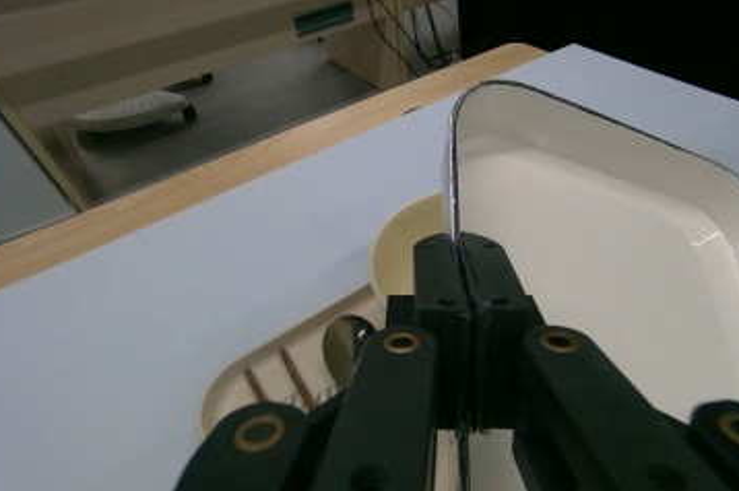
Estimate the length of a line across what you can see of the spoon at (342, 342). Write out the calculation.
True span ~ 3.6 cm
Edges: (330, 372), (355, 315)
Span in the image = sqrt((355 - 330)**2 + (372 - 315)**2) = 62 px
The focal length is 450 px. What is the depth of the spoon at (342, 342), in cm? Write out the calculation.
Distance from the camera = focal length * true span / span in the image = 450 * 3.6 / 62 = 26.1 cm
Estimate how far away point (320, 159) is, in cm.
44.0
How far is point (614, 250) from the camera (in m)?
0.184
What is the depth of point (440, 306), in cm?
7.9
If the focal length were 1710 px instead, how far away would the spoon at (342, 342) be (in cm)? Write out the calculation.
Distance from the camera = focal length * true span / span in the image = 1710 * 3.6 / 62 = 99.3 cm
